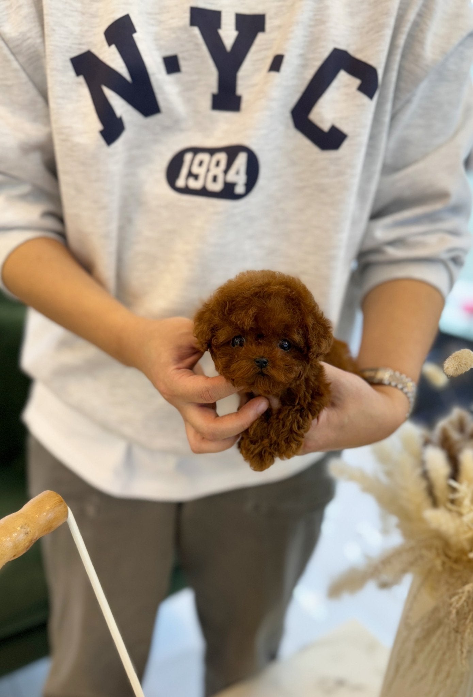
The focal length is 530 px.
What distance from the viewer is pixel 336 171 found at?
25.1 inches

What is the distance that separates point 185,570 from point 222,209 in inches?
25.7

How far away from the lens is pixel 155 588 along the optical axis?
91 centimetres

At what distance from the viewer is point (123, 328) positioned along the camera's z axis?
0.60m

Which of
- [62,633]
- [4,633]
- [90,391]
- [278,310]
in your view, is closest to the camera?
[278,310]

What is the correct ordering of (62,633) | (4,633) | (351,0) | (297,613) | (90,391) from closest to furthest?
(351,0) → (90,391) → (62,633) → (4,633) → (297,613)

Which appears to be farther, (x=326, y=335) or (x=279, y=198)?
(x=279, y=198)

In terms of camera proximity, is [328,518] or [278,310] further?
[328,518]

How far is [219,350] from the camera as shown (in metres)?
0.44

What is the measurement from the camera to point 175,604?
1.67 metres

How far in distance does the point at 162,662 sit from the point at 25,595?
0.48 metres

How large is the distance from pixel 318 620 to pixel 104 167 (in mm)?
1464

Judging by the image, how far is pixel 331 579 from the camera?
2.10ft

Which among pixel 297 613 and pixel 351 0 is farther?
pixel 297 613

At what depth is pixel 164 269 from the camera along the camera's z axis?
27.6 inches

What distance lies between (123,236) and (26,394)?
0.93m

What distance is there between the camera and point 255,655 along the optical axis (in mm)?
972

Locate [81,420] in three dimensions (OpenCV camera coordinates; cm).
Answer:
(-24, 11, 82)

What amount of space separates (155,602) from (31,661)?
599 millimetres

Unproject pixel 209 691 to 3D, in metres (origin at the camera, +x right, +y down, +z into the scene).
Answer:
(-0.05, 0.67, 1.05)

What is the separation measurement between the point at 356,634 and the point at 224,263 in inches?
27.2

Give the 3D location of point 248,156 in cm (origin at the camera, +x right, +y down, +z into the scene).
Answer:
(1, -23, 63)

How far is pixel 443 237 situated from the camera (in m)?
0.68
